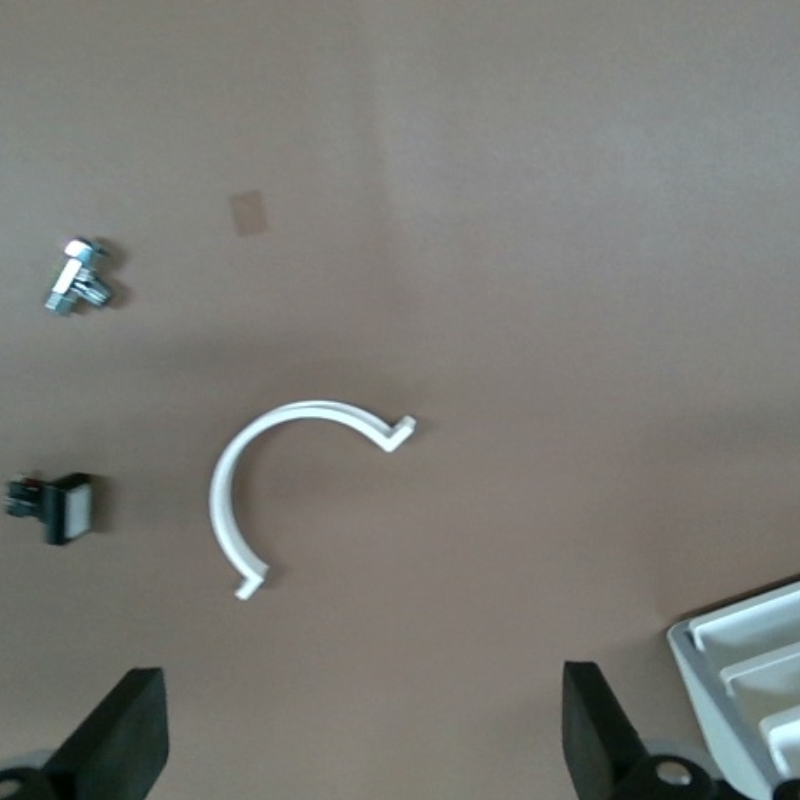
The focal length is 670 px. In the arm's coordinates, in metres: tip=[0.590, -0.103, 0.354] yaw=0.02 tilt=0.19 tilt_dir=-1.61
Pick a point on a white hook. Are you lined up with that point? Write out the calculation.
White hook: at (226, 478)
Where the gripper would land: (400, 376)
Gap right in the image ≈ -0.135 m
Gap up in the image ≈ -0.073 m
Image right, in the arm's axes = (cos(yaw), sin(yaw)) = (cos(0.02), sin(0.02)) = (1.000, 0.020)
Image up, in the arm's axes = (-sin(yaw), cos(yaw)) = (-0.020, 1.000)
Move = gap right * image right + gap up * image up = -0.135 * (1.000, 0.020) + (-0.073) * (-0.020, 1.000) = (-0.134, -0.076) m
Target = tip + move = (0.590, -0.103) + (-0.134, -0.076) = (0.456, -0.179) m
Distance to move = sqrt((-0.134)^2 + (-0.076)^2) = 0.154 m
Lined up (within 0.02 m)? 0.154 >= 0.02, so no
